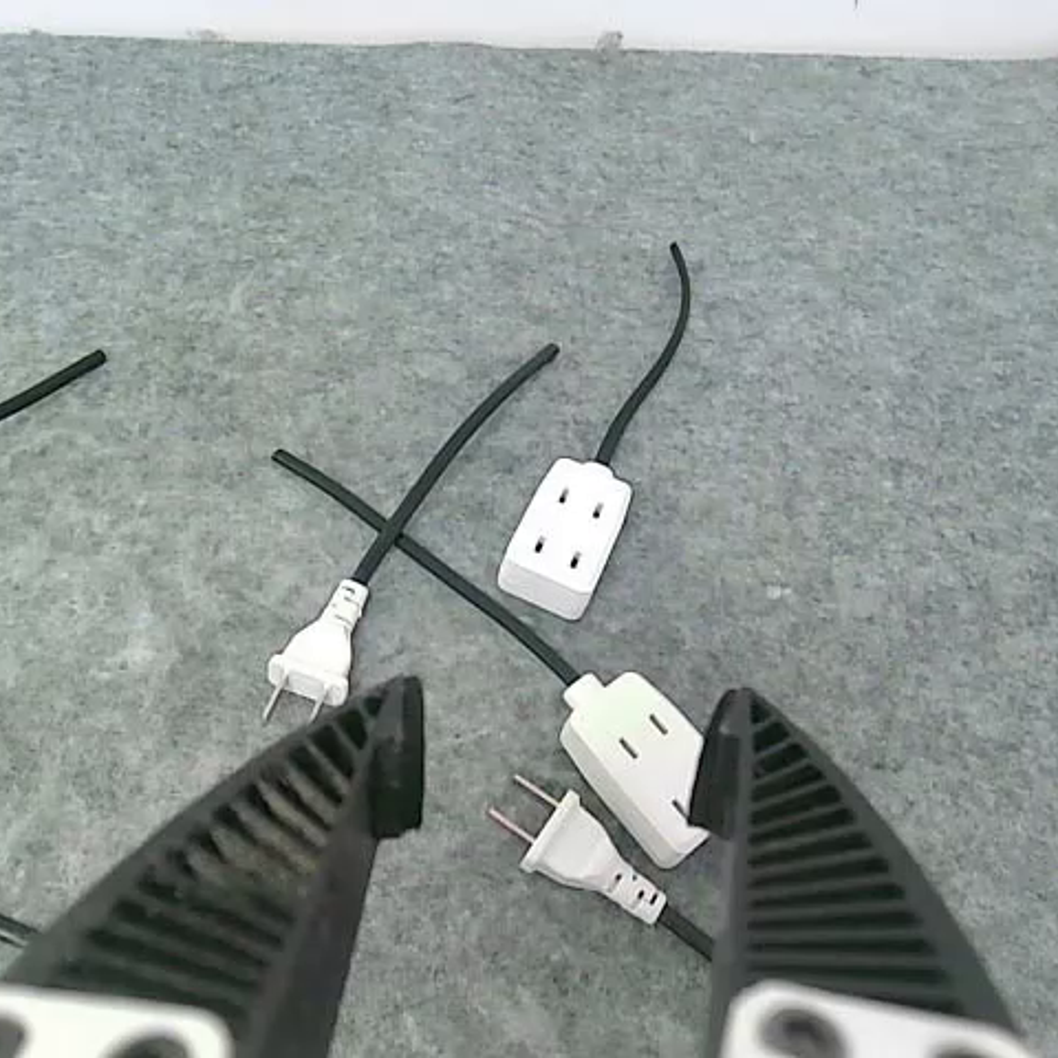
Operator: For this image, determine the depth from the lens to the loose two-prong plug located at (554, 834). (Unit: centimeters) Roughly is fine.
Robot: approx. 27 centimeters
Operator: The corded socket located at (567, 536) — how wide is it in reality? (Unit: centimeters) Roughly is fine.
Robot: approx. 3 centimeters
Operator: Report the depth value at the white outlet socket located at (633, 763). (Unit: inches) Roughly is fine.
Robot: approx. 11 inches
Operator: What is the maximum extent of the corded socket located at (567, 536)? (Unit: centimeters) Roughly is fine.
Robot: approx. 5 centimeters
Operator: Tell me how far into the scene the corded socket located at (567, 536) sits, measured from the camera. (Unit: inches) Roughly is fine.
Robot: approx. 12 inches
